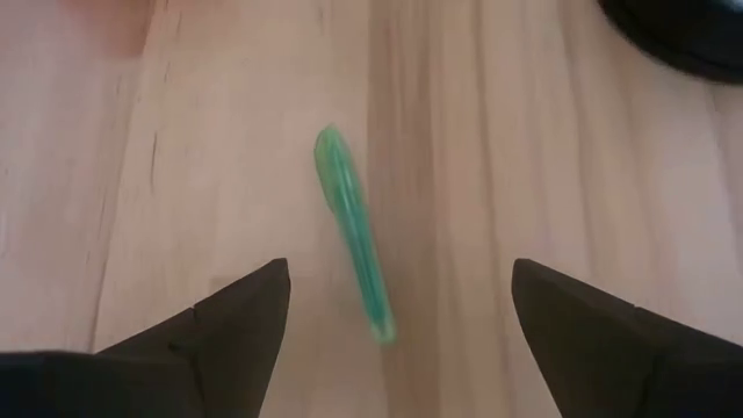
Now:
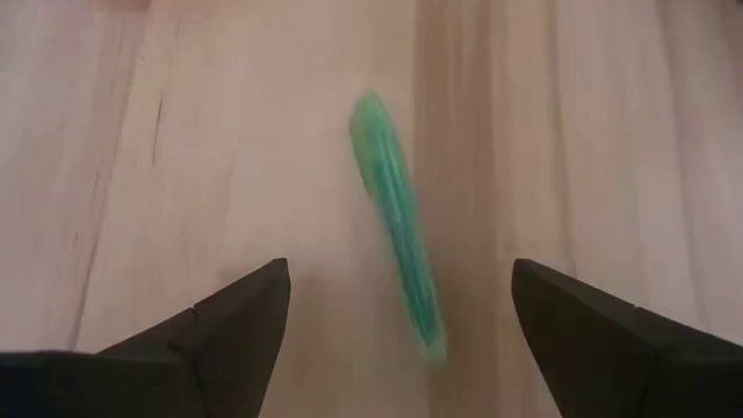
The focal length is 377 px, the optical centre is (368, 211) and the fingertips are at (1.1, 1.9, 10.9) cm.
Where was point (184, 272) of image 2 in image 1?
[181, 279]
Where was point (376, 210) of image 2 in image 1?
[337, 224]
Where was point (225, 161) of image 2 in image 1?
[211, 184]
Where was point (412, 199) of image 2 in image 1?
[366, 211]
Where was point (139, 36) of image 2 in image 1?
[135, 81]
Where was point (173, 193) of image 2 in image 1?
[169, 214]
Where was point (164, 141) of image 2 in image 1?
[159, 170]
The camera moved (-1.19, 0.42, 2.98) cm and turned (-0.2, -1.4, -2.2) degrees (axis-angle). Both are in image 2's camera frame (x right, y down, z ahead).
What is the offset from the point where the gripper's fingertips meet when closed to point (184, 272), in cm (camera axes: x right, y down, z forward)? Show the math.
In image 1: (181, 279)
Lens distortion: small
Without the rotation = (181, 279) rotated by (0.2, 1.4, 2.2) degrees = (190, 270)
Disparity in x = 190 - 184 = 6 px, too small to triangulate
Estimated depth ≈ 13.0 cm
Right of the camera = (x - centre x) * depth / focal length = (184 - 368) * 13.0 / 377 = -6.3 cm
Down from the camera = (y - centre y) * depth / focal length = (272 - 211) * 13.0 / 377 = 2.1 cm
From the fingertips = (right, down, depth) - fingertips = (-6.3, 2.1, 13.0) - (1.1, 1.9, 10.9) = (-7.4, 0.2, 2.1) cm
Would the fingertips close on that exact spot? no
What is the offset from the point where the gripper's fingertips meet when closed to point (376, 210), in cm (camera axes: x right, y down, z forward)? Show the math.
In image 1: (337, 224)
Lens distortion: small
Without the rotation = (337, 224) rotated by (0.2, 1.4, 2.2) degrees = (346, 222)
Disparity in x = 346 - 376 = -30 px
Pixels from centre = 346 - 368 = -22 px
Depth = (focal length * move right - pixels from centre * move ahead) / disparity = (377 * (-1.19) - (-22) * 2.98) / (-30) = (-448.63 - (-65.56)) / (-30) = -383.07 / (-30) = 12.8 cm
Right of the camera = (x - centre x) * depth / focal length = (376 - 368) * 12.8 / 377 = 0.3 cm
Down from the camera = (y - centre y) * depth / focal length = (210 - 211) * 12.8 / 377 = 0.0 cm
From the fingertips = (right, down, depth) - fingertips = (0.3, 0.0, 12.8) - (1.1, 1.9, 10.9) = (-0.8, -1.9, 1.9) cm
Would the fingertips close on that exact spot? no
